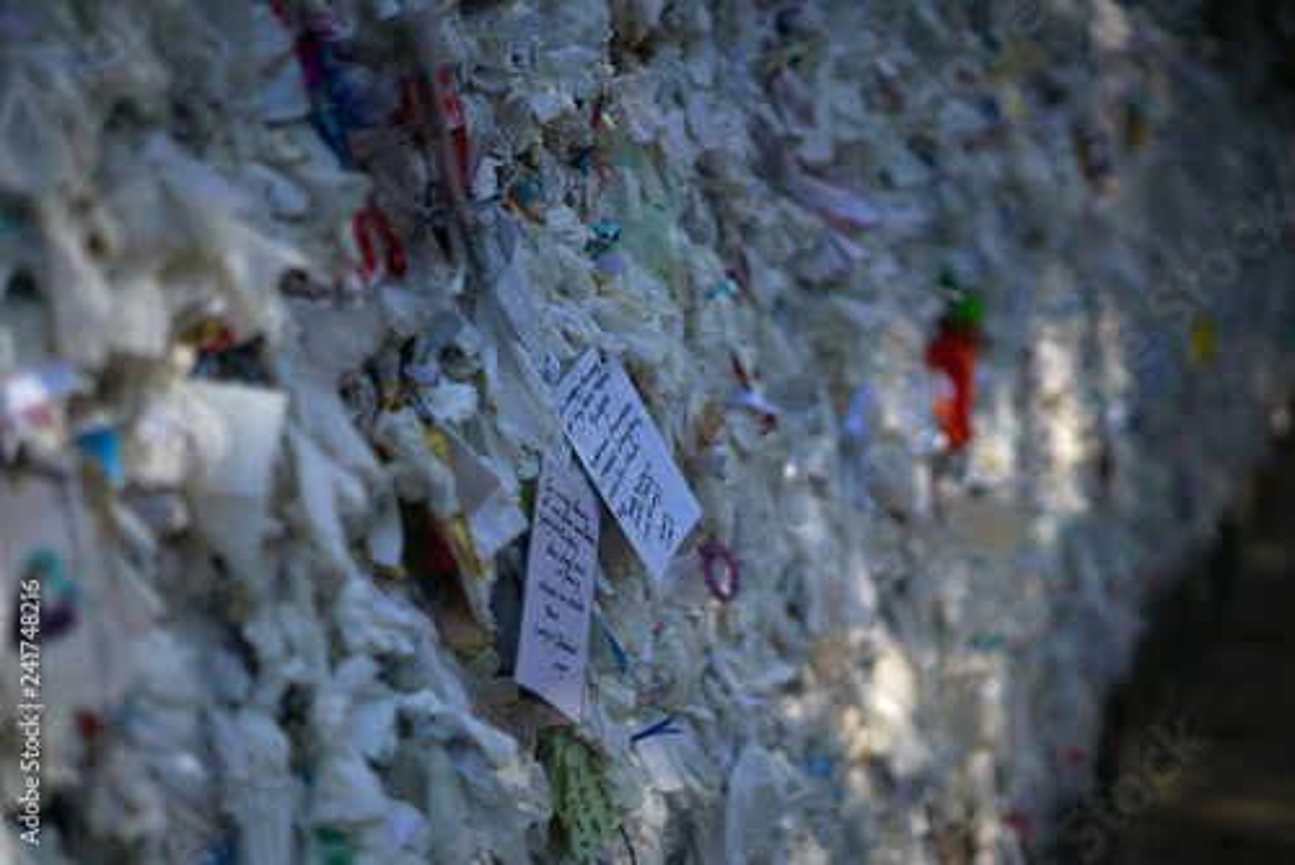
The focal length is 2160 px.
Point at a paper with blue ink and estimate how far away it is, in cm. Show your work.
Location: (625, 457)
Endpoints: (578, 361), (672, 555)
Span in pixels = √((672 - 578)² + (555 - 361)²) = 216 px
Real span ≈ 10.3 cm
Distance = focal length × real span / span in pixels = 2160 × 10.3 / 216 = 103.0 cm
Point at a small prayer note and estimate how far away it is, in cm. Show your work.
Location: (560, 589)
Endpoints: (555, 705), (565, 467)
Span in pixels = √((565 - 555)² + (705 - 467)²) = 238 px
Real span ≈ 10.7 cm
Distance = focal length × real span / span in pixels = 2160 × 10.7 / 238 = 97.1 cm
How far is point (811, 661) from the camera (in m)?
1.343
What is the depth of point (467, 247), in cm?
91.2
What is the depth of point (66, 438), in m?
0.715
